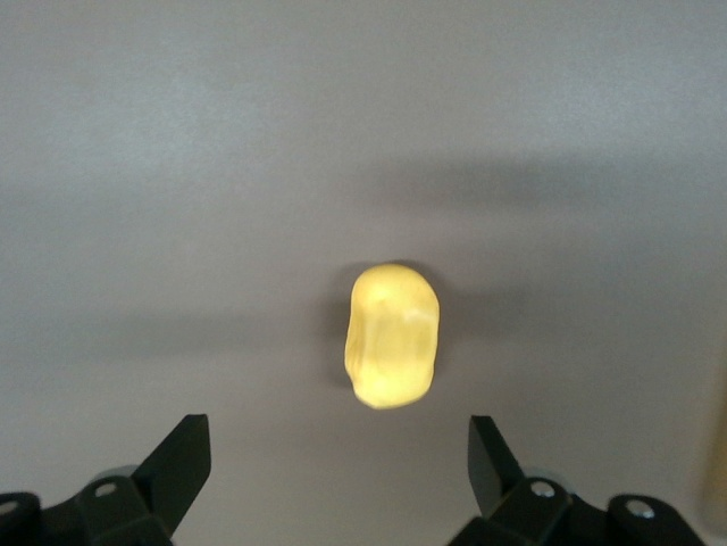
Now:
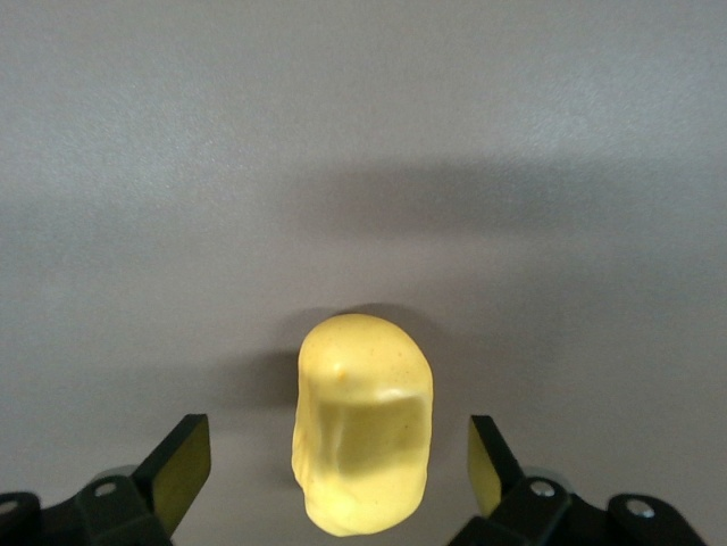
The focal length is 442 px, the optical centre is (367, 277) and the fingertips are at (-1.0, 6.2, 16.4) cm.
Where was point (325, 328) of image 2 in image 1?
[371, 271]
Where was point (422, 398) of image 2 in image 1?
[431, 319]
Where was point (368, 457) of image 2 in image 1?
[396, 353]
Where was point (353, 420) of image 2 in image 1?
[387, 329]
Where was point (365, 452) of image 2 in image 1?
[394, 349]
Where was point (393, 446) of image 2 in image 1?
[412, 346]
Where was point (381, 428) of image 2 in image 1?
[405, 334]
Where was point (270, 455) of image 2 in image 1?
[327, 363]
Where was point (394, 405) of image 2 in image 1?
[414, 321]
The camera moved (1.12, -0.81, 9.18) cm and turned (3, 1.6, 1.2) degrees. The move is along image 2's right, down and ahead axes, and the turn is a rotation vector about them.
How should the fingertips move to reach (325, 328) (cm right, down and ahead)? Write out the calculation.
Same point in image 1: (371, 271)
Lens distortion: small
With the camera's turn undone = (371, 271) rotated by (-3, -1.6, -1.2) degrees = (359, 294)
Disparity in x = 359 - 325 = 34 px
Pixels from centre = 359 - 367 = -8 px
Depth = (focal length × move right - pixels from centre × move ahead) / disparity = (442 × 1.12 - (-8) × 9.18) / 34 = (495.04 - (-73.44)) / 34 = 568.48 / 34 = 16.7 cm
Right of the camera = (x - centre x) × depth / focal length = (325 - 367) × 16.7 / 442 = -1.6 cm
Down from the camera = (y - centre y) × depth / focal length = (328 - 277) × 16.7 / 442 = 1.9 cm
From the fingertips = (right, down, depth) - fingertips = (-1.6, 1.9, 16.7) - (-1.0, 6.2, 16.4) = (-0.6, -4.3, 0.3) cm
Is that point where the fingertips would close? no
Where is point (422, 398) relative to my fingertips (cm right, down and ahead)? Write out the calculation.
Same point in image 1: (431, 319)
Lens distortion: small
With the camera's turn undone = (431, 319) rotated by (-3, -1.6, -1.2) degrees = (420, 341)
Disparity in y = 341 - 398 = -57 px
Pixels from centre = 341 - 277 = 64 px
Depth = (focal length × move down - pixels from centre × move ahead) / disparity = (442 × (-0.81) - 64 × 9.18) / (-57) = (-358.02 - 587.52) / (-57) = -945.54 / (-57) = 16.6 cm
Right of the camera = (x - centre x) × depth / focal length = (422 - 367) × 16.6 / 442 = 2.1 cm
Down from the camera = (y - centre y) × depth / focal length = (398 - 277) × 16.6 / 442 = 4.5 cm
From the fingertips = (right, down, depth) - fingertips = (2.1, 4.5, 16.6) - (-1.0, 6.2, 16.4) = (3.1, -1.7, 0.2) cm
Is that point where the fingertips would close? maybe
